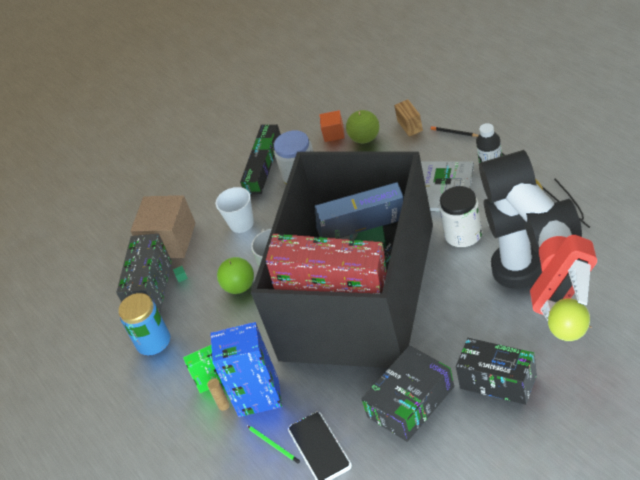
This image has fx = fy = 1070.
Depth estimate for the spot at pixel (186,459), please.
2.05 metres
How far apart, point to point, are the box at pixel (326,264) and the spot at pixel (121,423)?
0.56 metres
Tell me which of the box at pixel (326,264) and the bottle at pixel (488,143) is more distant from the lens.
the bottle
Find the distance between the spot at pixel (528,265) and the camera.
2.15 metres
